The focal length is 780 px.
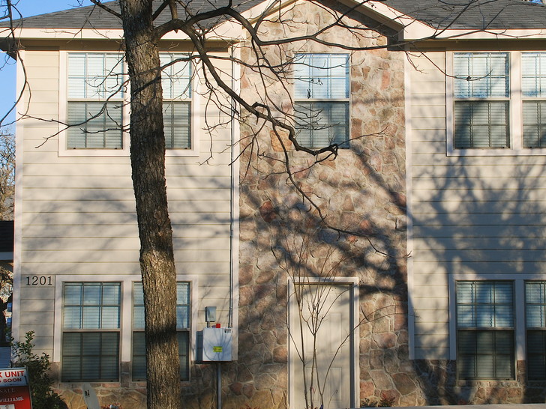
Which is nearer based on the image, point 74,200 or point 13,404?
point 13,404

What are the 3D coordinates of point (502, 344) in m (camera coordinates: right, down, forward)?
(3.34, 2.05, 11.24)

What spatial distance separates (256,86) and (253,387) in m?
4.41

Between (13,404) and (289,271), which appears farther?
(289,271)

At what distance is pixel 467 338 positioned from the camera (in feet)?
37.0

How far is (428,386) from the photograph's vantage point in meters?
11.2

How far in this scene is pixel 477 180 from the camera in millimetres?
11441

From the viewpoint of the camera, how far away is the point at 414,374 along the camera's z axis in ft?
36.7

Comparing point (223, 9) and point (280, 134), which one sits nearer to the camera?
point (223, 9)

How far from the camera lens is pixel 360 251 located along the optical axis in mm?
11412

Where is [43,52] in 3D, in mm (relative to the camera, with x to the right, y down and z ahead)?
(-3410, -2265, 11713)

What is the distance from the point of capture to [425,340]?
11253 millimetres

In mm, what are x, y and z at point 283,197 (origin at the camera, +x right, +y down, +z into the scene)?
(151, -106, 11482)

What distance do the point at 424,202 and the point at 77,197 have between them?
5105 mm

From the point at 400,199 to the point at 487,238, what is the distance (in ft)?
4.61

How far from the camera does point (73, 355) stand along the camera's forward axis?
11453 mm

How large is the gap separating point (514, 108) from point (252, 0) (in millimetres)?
4213

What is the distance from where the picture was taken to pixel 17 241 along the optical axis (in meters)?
11.6

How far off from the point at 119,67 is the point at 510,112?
5.91m

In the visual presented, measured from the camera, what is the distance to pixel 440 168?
11.5 m

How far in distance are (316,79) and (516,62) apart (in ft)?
9.95
